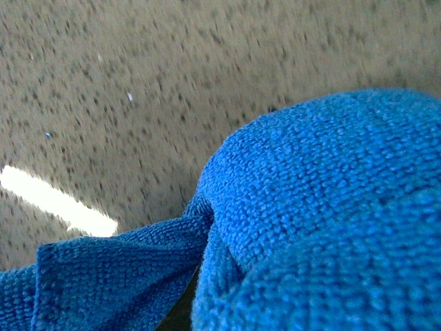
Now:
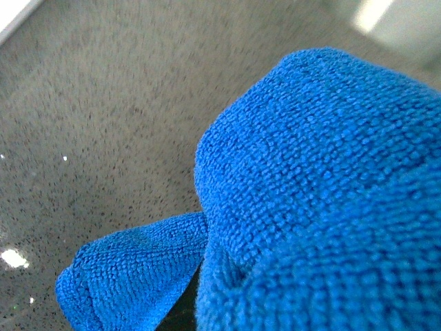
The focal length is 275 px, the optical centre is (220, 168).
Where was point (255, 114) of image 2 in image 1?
moved
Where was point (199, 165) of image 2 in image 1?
moved
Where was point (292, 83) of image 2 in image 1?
moved
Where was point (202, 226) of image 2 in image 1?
moved
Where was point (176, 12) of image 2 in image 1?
out of view
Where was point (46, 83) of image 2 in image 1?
out of view
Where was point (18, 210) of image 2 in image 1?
out of view
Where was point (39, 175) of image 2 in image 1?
out of view
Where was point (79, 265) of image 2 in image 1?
moved
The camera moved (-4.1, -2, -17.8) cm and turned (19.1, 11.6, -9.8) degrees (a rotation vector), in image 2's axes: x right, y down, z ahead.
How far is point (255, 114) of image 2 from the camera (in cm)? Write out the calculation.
Match in image 1: it moved, so can't triangulate
Estimated depth ≈ 7.4 cm
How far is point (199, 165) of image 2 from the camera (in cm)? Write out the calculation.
Match in image 1: it moved, so can't triangulate
Estimated depth ≈ 8.1 cm
